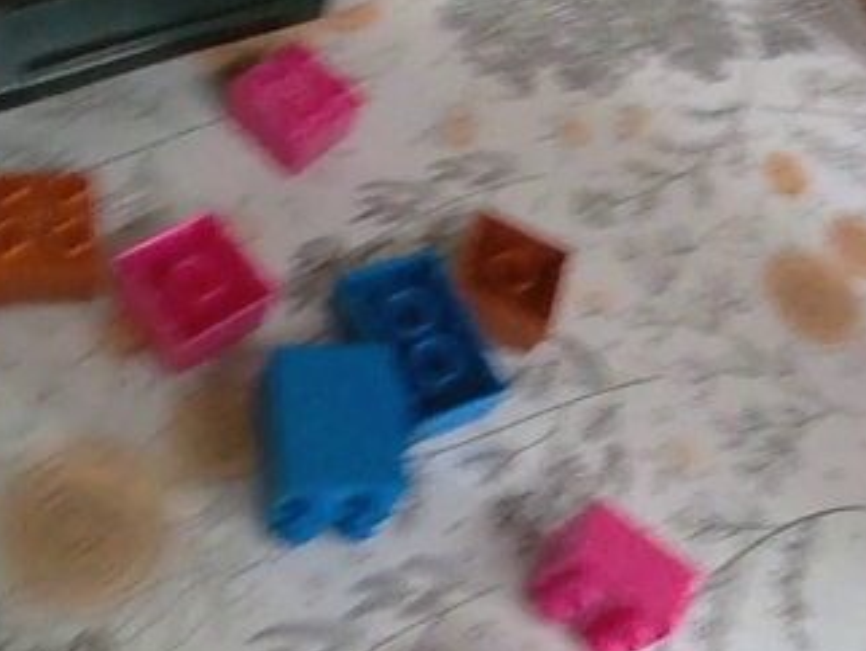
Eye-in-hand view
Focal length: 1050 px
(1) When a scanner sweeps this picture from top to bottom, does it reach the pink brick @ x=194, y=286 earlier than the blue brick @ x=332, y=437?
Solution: Yes
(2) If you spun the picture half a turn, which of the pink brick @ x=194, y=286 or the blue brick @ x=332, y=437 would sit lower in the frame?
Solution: The pink brick
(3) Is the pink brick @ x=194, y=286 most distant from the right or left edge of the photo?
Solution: Right
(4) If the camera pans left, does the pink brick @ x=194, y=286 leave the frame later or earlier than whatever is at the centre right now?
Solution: Later
